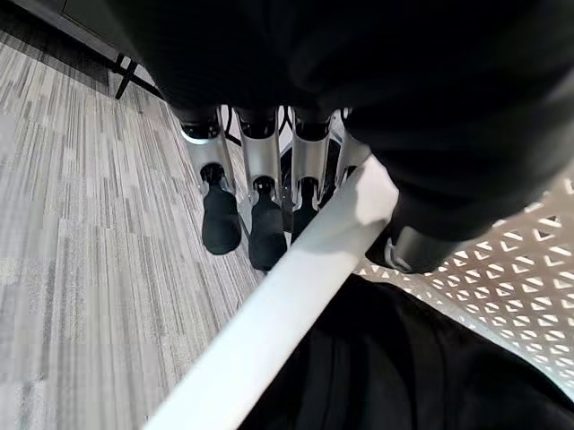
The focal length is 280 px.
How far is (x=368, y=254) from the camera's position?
119 millimetres

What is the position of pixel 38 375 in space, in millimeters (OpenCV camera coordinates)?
(-461, 259, 500)

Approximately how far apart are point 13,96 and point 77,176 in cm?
33.8

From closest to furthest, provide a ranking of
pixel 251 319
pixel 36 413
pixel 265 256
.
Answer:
pixel 251 319, pixel 265 256, pixel 36 413

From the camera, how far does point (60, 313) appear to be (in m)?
0.595

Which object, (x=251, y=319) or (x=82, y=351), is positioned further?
(x=82, y=351)

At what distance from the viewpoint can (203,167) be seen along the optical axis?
12.4 cm

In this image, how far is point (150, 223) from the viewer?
962 millimetres

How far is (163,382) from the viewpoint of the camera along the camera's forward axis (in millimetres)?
660

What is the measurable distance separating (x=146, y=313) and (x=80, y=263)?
0.665ft

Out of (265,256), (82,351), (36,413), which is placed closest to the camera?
(265,256)

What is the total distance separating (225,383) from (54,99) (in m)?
1.339

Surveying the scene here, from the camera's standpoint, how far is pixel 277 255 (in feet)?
0.372

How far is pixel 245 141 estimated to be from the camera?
12.4 centimetres

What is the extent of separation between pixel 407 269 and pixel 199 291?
3.001 feet

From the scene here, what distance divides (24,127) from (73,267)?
19.91 inches

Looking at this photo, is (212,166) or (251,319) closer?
(251,319)

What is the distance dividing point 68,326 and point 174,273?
1.083ft

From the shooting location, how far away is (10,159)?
2.389 ft

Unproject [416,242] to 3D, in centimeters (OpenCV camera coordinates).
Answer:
(4.2, 0.3, 9.5)

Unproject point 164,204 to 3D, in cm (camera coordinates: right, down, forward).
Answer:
(-49.9, -11.0, 108.6)

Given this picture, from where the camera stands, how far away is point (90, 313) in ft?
2.092

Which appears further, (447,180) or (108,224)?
(108,224)
